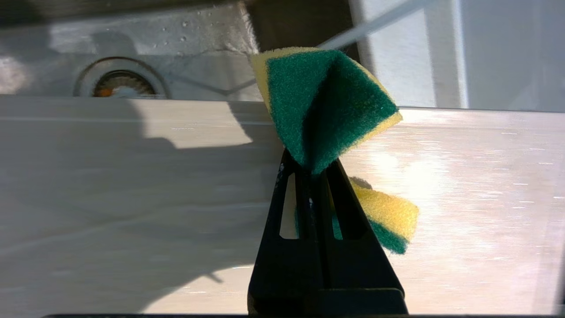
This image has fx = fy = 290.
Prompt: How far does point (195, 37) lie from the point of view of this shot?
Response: 42.2 cm

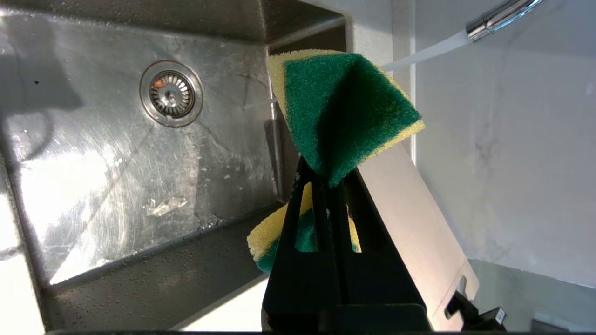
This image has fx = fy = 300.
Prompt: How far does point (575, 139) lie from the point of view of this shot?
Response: 45.6 cm

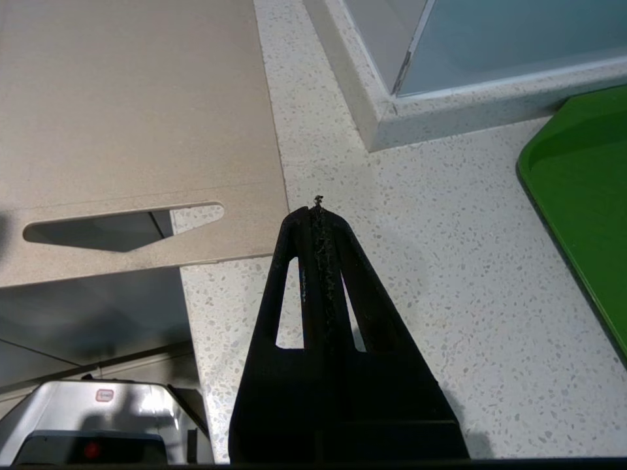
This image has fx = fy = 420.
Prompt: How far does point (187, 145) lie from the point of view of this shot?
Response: 33.8 cm

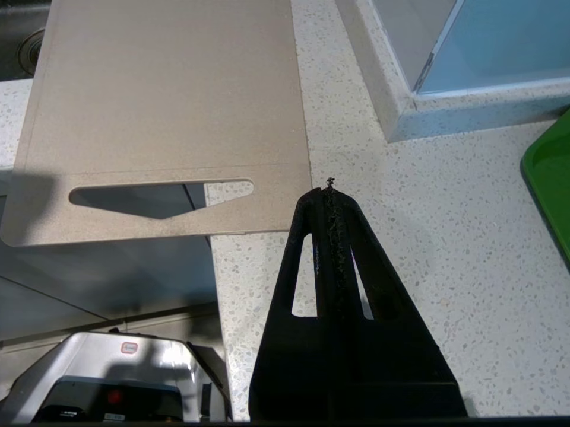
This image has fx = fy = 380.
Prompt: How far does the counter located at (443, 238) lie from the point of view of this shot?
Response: 31.4 cm

